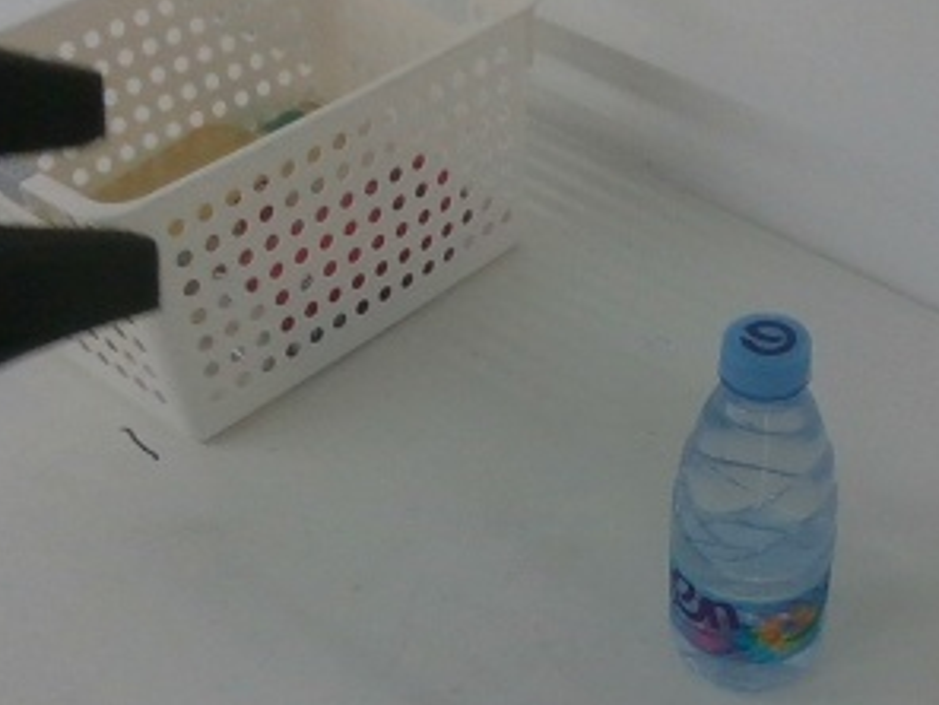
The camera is 48.2 cm above the table.
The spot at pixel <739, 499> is 11.0 cm above the table.
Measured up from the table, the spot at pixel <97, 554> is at 0.0 cm.
